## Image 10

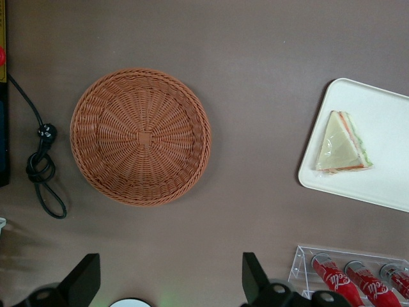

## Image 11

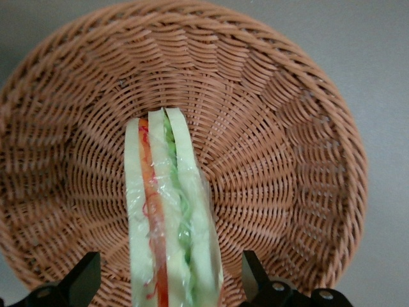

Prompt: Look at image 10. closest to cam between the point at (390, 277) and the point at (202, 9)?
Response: That would be the point at (202, 9).

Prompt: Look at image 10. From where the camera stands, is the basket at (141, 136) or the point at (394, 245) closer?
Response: Closer: the basket at (141, 136)

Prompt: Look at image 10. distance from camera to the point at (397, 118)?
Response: I'd say 58.3 cm.

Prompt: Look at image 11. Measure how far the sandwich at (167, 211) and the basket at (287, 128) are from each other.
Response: About 12.6 cm, straight-line.

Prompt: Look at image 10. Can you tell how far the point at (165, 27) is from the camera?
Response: Estimated at 53.2 cm.

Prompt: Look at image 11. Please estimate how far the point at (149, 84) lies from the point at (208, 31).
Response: roughly 6.5 cm

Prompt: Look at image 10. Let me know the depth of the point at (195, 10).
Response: The camera is 52.8 cm from the point at (195, 10).

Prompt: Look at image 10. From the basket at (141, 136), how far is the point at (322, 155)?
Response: ~43.0 cm

